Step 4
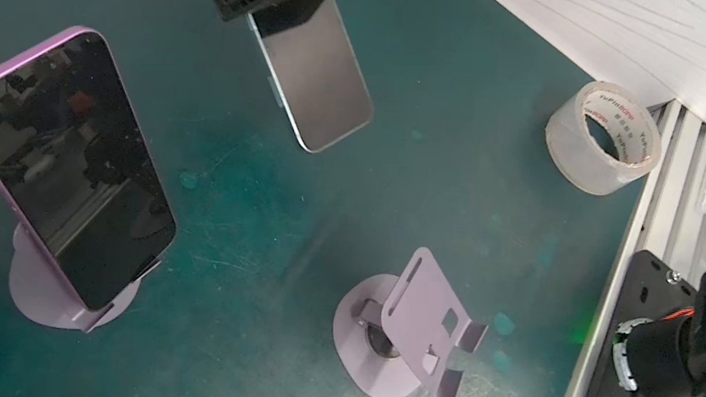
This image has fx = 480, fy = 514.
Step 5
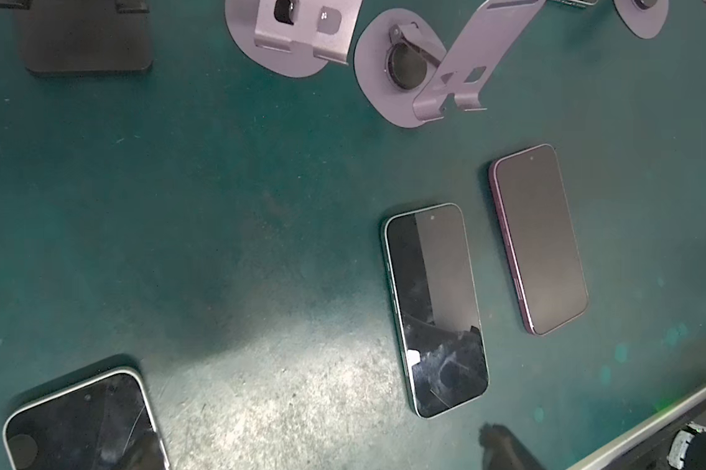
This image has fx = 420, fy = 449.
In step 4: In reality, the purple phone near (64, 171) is 0.07 metres wide.
